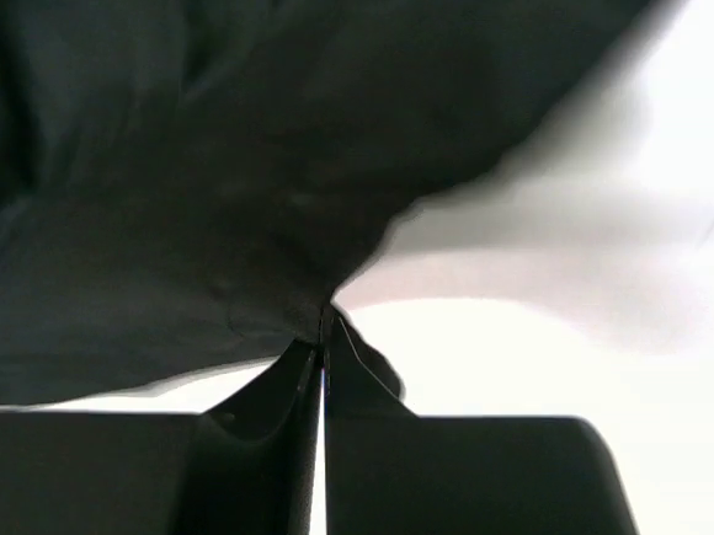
greater camera distance (the point at (499, 187), the point at (320, 94))	The point at (499, 187).
greater camera distance (the clothing at (198, 192), the point at (624, 479))	The point at (624, 479).
greater camera distance (the point at (67, 384), the point at (58, 62))	The point at (67, 384).
measured depth of the point at (704, 218)	24.0 cm.
